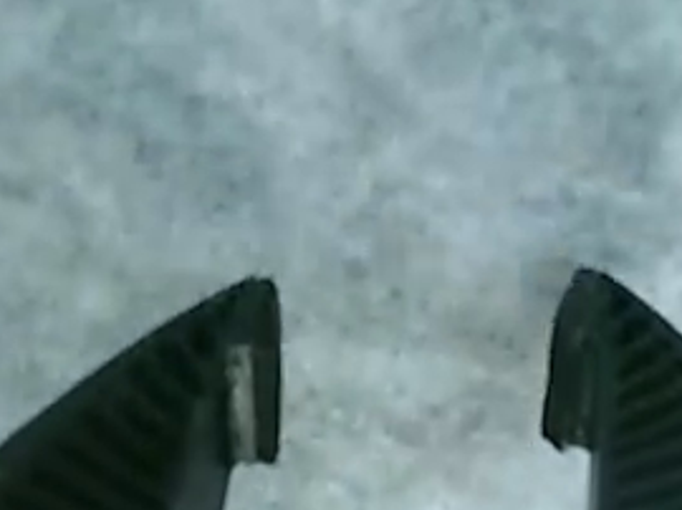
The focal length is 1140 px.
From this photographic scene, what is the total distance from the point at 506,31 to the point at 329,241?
1.34 inches

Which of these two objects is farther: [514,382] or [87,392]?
[514,382]

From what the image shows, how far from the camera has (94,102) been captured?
121 mm

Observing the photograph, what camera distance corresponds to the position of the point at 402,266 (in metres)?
0.132

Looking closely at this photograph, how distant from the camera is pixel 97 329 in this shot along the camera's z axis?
0.145 m

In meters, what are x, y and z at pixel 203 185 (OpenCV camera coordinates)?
(-0.015, -0.008, 0.127)

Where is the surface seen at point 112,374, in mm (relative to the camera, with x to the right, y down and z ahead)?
(-21, 11, 112)

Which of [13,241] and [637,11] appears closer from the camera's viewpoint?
[637,11]

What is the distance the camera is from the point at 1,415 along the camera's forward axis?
0.158 metres

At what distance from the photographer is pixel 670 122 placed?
11.3 cm

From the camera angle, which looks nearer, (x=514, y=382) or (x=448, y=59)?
(x=448, y=59)

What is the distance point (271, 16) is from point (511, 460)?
72 millimetres

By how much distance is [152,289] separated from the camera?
5.49 inches

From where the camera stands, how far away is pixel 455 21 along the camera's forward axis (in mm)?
109

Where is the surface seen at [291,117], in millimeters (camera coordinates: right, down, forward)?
(-5, -14, 120)

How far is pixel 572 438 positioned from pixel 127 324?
5.7 centimetres

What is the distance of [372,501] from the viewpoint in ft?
0.533

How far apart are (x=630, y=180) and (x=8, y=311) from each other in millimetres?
77

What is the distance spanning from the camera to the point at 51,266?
139 mm

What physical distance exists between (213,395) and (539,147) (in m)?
0.041

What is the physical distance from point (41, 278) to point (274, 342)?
0.033 m
